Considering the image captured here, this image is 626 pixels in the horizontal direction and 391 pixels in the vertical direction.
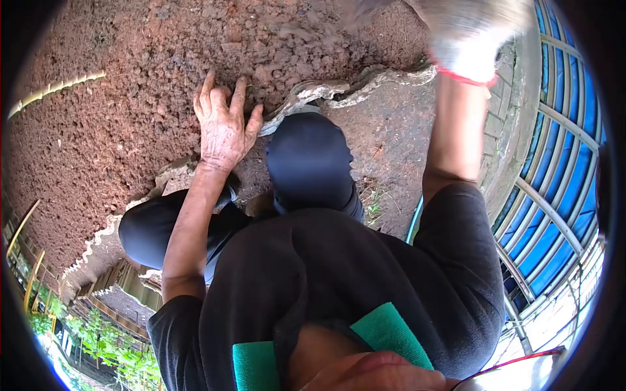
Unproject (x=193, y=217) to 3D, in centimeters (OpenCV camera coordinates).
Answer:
(-17.1, 3.9, 26.7)

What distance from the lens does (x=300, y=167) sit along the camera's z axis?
23.3 centimetres

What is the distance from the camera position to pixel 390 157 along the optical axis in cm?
77.5

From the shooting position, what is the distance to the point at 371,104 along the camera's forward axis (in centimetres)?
63.0

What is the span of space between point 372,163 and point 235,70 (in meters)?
0.632

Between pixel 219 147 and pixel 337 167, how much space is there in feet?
0.576

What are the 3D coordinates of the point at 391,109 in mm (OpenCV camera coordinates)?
(317, -306, 652)

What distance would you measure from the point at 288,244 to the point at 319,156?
105 millimetres

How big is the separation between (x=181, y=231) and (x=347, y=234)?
9.49 inches

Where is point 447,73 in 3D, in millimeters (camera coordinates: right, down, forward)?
(111, -93, 107)

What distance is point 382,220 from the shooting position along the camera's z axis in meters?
0.957

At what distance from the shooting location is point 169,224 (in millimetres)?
301

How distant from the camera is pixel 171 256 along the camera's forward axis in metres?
0.241

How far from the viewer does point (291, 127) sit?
22.9cm

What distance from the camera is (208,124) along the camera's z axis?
259 millimetres

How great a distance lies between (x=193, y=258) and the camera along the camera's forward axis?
0.260 m
